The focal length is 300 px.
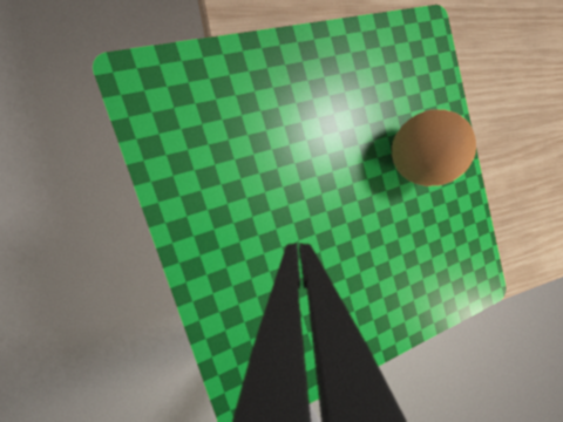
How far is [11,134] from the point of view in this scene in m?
0.927

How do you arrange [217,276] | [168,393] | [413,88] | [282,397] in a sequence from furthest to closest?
1. [168,393]
2. [413,88]
3. [217,276]
4. [282,397]

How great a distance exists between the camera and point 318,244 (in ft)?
0.889

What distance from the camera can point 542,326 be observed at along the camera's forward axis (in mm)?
1621

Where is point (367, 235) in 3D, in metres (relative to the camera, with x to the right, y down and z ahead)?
(0.083, 0.023, 0.285)

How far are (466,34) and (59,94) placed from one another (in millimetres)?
1124

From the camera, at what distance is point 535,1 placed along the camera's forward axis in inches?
13.46

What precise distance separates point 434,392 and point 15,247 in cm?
179.9

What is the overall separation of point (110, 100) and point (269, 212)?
146 mm

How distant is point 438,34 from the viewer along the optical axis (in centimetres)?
30.3

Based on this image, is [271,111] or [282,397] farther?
[271,111]

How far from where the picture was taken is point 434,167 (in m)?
0.239

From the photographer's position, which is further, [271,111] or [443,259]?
[443,259]

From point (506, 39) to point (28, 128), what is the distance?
1204 millimetres

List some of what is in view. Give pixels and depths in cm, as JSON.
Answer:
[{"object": "ball", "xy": [434, 148], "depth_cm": 23.3}]

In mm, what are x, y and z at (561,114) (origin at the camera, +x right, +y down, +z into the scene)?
(343, -119, 359)

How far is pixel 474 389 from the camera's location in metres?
1.491

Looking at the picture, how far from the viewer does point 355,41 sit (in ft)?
0.906
